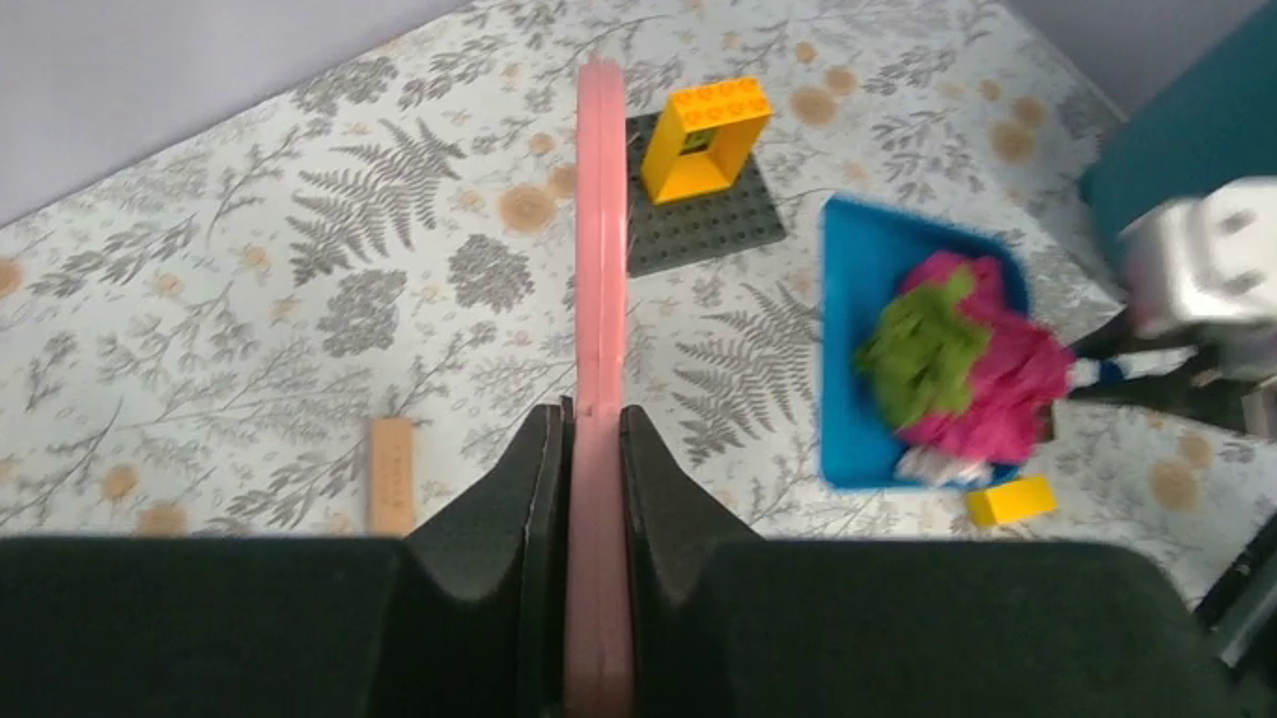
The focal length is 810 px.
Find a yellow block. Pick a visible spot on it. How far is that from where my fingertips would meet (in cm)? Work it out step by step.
Where the fingertips would meet: pixel (595, 412), depth ~ 14.9 cm
Yellow block: pixel (1018, 498), depth ~ 55.4 cm
Forward = object depth - fingertip depth = 55.4 - 14.9 = 40.5 cm
Right of the fingertips ~ 28.8 cm
Down from the fingertips ~ 11.2 cm
Distance = sqrt(forward**2 + right**2 + down**2) = sqrt(40.5**2 + 28.8**2 + 11.2**2) = 50.9 cm
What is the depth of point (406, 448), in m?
0.51
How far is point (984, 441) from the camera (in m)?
0.33
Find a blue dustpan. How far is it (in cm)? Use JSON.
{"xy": [880, 241], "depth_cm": 35.6}
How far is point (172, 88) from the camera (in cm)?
53.5
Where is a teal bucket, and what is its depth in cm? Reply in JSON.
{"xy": [1276, 107], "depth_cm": 49.4}
